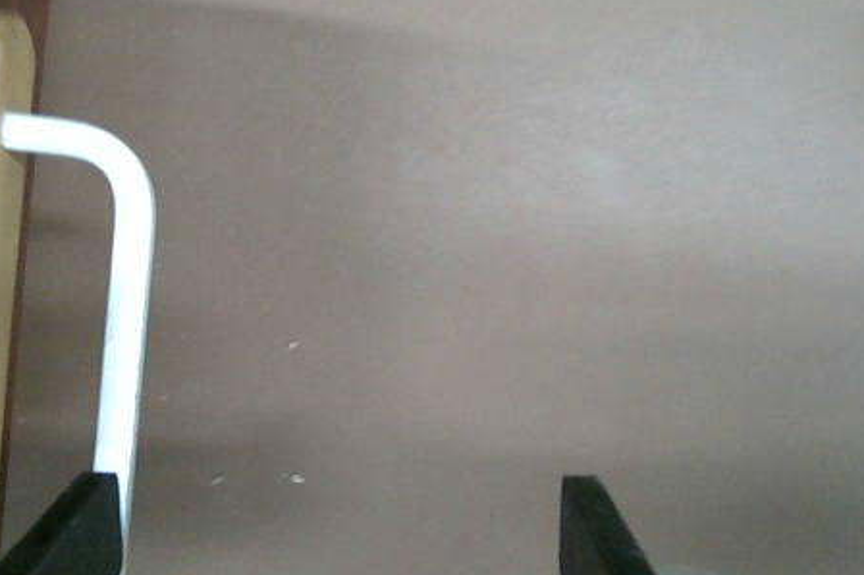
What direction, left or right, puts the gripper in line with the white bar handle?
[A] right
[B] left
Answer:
B
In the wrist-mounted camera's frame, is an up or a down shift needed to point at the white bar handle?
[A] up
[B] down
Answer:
A
